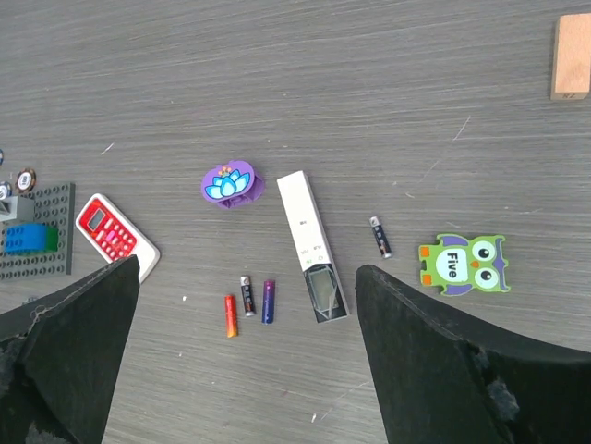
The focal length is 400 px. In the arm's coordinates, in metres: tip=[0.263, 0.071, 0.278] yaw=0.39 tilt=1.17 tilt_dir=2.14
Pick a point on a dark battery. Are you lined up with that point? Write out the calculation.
Dark battery: pixel (374, 222)
Where the gripper would land if it went straight down: (354, 304)
Error right in the picture ≈ 0.025 m
Error up in the picture ≈ 0.079 m
Picture right, in the arm's axes = (cos(yaw), sin(yaw)) = (cos(0.39), sin(0.39)) = (0.925, 0.380)
Picture up, in the arm's axes = (-sin(yaw), cos(yaw)) = (-0.380, 0.925)
Move = error right × picture right + error up × picture up = 0.025 × (0.925, 0.380) + 0.079 × (-0.380, 0.925) = (-0.007, 0.083) m
Target = tip + move = (0.263, 0.071) + (-0.007, 0.083) = (0.256, 0.154) m
Length of the move = √((-0.007)² + 0.083²) = 0.083 m
Lined up (within 0.02 m)? 0.083 ≥ 0.02, so no
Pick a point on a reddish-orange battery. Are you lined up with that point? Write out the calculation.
Reddish-orange battery: pixel (230, 296)
Where the gripper would land if it went straight down: (354, 304)
Error right in the picture ≈ -0.131 m
Error up in the picture ≈ 0.011 m
Picture right, in the arm's axes = (cos(yaw), sin(yaw)) = (cos(0.39), sin(0.39)) = (0.925, 0.380)
Picture up, in the arm's axes = (-sin(yaw), cos(yaw)) = (-0.380, 0.925)
Move = error right × picture right + error up × picture up = -0.131 × (0.925, 0.380) + 0.011 × (-0.380, 0.925) = (-0.125, -0.040) m
Target = tip + move = (0.263, 0.071) + (-0.125, -0.040) = (0.138, 0.031) m
Length of the move = √((-0.125)² + (-0.040)²) = 0.131 m
Lined up (within 0.02 m)? 0.131 ≥ 0.02, so no
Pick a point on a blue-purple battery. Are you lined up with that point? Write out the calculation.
Blue-purple battery: pixel (269, 296)
Where the gripper would land if it went straight down: (354, 304)
Error right in the picture ≈ -0.086 m
Error up in the picture ≈ 0.009 m
Picture right, in the arm's axes = (cos(yaw), sin(yaw)) = (cos(0.39), sin(0.39)) = (0.925, 0.380)
Picture up, in the arm's axes = (-sin(yaw), cos(yaw)) = (-0.380, 0.925)
Move = error right × picture right + error up × picture up = -0.086 × (0.925, 0.380) + 0.009 × (-0.380, 0.925) = (-0.083, -0.024) m
Target = tip + move = (0.263, 0.071) + (-0.083, -0.024) = (0.180, 0.047) m
Length of the move = √((-0.083)² + (-0.024)²) = 0.086 m
Lined up (within 0.02 m)? 0.086 ≥ 0.02, so no
